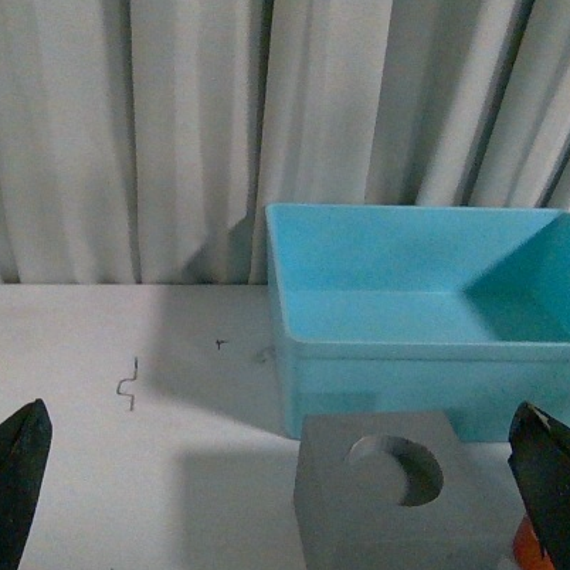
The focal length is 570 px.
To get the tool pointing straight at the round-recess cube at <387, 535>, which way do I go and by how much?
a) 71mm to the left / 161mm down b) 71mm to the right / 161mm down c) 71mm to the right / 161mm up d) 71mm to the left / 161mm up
b)
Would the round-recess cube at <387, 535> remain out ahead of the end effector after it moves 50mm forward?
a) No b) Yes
b)
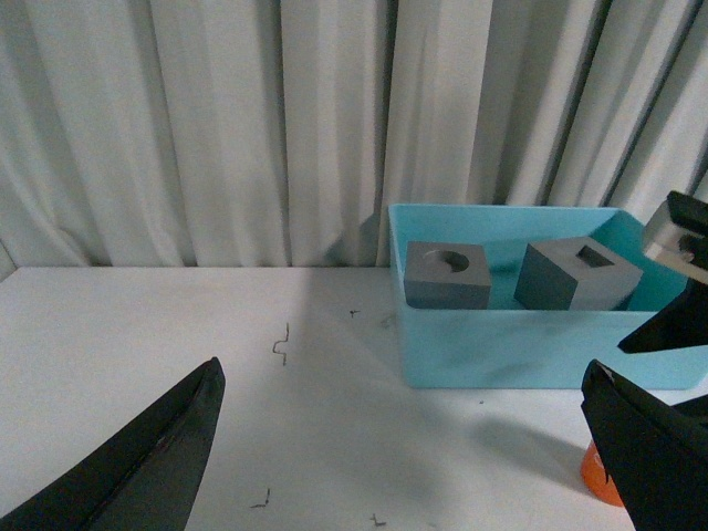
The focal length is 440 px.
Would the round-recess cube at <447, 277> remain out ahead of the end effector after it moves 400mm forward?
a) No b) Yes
a)
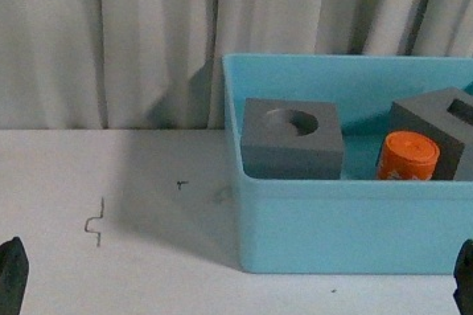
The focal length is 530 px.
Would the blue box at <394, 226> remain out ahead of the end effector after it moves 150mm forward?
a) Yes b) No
a)
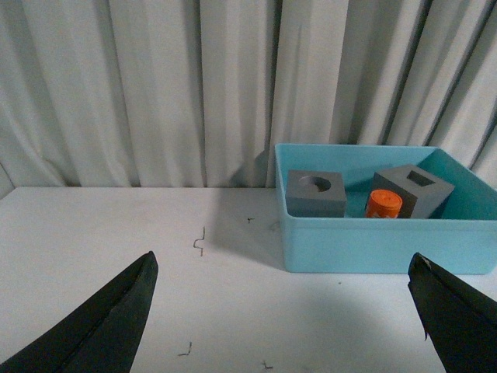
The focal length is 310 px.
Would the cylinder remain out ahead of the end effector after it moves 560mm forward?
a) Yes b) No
b)
